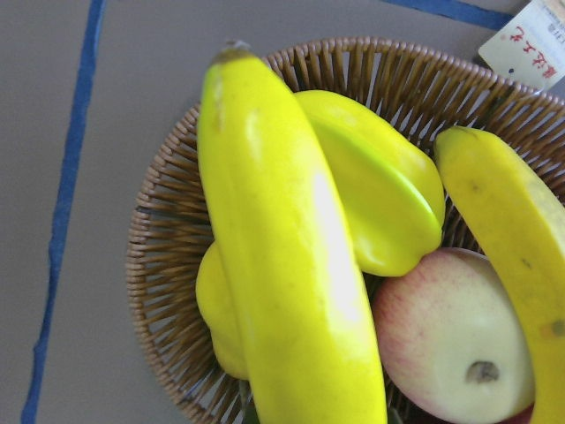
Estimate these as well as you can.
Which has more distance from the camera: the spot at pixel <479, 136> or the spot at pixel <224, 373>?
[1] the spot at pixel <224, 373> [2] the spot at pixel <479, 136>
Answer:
1
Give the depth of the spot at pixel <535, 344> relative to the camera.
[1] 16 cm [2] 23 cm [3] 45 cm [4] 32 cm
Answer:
1
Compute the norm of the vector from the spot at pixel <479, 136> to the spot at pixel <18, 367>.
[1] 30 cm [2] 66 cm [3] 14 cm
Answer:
1
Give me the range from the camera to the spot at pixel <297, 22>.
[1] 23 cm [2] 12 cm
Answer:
1
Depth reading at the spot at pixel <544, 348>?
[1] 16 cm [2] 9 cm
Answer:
1
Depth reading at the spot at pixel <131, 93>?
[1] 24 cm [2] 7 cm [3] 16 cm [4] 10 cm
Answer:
1
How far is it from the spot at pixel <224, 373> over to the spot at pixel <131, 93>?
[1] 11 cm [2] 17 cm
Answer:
2
